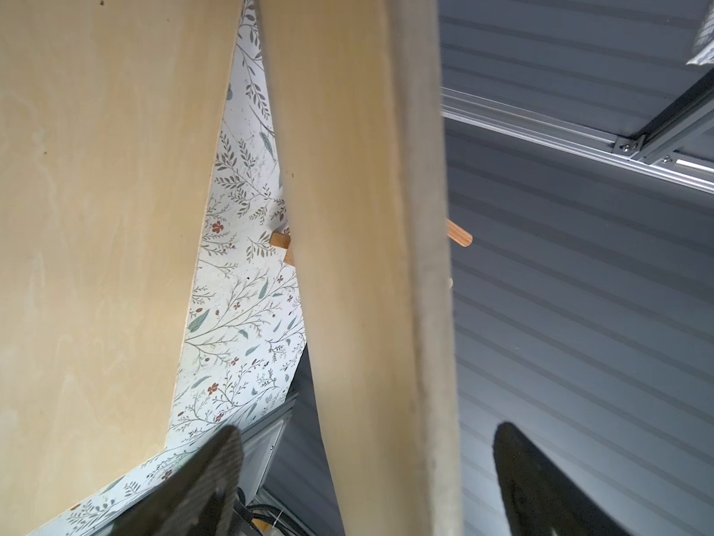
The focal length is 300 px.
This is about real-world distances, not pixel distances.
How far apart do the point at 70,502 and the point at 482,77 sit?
0.739 metres

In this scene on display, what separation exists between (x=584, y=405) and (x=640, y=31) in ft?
1.751

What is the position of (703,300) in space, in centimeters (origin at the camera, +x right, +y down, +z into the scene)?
(56.7, 5.0, 47.3)

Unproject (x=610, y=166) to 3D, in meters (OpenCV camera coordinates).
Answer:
(0.457, -0.171, 0.526)

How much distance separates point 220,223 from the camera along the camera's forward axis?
1.153 ft

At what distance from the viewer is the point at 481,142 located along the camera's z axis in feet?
2.009

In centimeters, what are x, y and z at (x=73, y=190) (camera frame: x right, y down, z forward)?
(-16.9, -4.3, 18.4)

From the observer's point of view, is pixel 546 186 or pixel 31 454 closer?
pixel 31 454

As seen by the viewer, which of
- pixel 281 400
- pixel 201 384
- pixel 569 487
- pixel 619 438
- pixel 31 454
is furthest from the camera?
pixel 281 400

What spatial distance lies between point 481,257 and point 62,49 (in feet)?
2.007

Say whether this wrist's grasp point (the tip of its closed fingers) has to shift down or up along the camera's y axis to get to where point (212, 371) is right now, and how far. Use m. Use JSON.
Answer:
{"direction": "down", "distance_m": 0.092}

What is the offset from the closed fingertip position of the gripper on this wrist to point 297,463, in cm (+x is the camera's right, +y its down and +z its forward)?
(-15.3, 41.6, 67.5)

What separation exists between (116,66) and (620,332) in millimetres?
725

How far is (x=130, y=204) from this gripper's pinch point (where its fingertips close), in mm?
218

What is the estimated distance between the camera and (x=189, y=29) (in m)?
0.198

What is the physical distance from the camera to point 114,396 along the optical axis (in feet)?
0.868

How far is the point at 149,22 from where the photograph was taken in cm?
18.0

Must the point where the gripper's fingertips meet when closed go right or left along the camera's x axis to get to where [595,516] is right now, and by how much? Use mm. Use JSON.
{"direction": "right", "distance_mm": 46}

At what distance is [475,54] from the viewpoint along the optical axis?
1.569 ft

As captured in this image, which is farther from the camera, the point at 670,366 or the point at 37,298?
the point at 670,366

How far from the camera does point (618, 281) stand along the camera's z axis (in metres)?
0.517

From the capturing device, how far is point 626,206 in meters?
0.516

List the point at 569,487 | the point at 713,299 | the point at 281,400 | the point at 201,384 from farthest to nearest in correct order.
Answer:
the point at 281,400 → the point at 713,299 → the point at 201,384 → the point at 569,487

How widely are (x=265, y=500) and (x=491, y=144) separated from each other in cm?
98.6

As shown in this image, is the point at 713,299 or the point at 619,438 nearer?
the point at 713,299

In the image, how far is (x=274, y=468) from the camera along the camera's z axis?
79.7 cm

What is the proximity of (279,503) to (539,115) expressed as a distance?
1030 millimetres
